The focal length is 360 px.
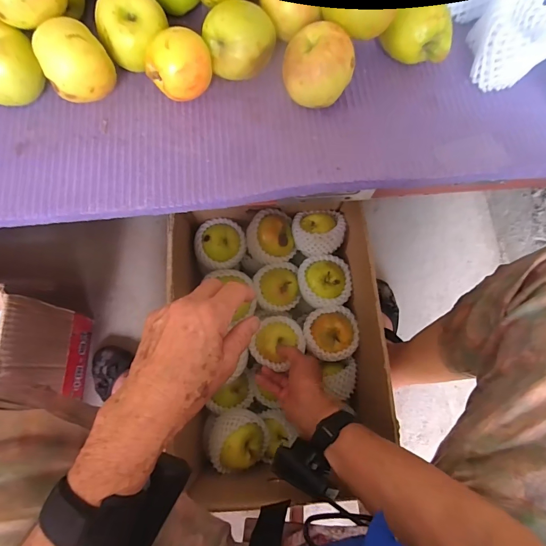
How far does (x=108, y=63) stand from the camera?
12.20 inches

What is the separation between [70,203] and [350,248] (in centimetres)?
39.1

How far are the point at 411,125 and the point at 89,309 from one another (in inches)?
24.70

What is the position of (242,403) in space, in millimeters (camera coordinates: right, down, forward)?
(-48, 205, 570)

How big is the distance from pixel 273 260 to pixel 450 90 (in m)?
0.325

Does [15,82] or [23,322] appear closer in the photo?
[15,82]

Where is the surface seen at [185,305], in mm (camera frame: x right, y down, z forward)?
(-65, 24, 272)

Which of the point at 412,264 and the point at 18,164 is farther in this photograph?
the point at 412,264

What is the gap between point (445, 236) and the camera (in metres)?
0.761

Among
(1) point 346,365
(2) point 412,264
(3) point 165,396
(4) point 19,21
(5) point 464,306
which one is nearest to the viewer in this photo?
(3) point 165,396

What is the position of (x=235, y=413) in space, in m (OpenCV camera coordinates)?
(-0.055, 0.206, 0.531)

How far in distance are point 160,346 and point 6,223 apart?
0.588 ft

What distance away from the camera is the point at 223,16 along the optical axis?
0.986ft

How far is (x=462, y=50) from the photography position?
36.4 cm

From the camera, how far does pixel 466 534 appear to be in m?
0.266

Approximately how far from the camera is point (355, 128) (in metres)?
0.340

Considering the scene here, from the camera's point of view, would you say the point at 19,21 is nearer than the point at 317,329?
Yes

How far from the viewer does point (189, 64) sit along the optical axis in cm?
30.1

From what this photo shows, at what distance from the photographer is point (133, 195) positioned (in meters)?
0.316

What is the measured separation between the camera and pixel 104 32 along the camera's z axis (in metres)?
0.314

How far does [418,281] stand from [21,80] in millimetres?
702

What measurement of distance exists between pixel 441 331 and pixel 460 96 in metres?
0.275

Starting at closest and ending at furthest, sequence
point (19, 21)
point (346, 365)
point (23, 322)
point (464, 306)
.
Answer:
point (19, 21), point (464, 306), point (23, 322), point (346, 365)
